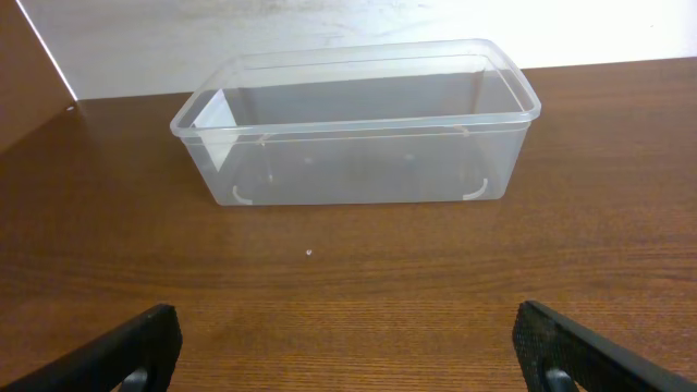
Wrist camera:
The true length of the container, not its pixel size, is 305 mm.
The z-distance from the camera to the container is 292 mm.
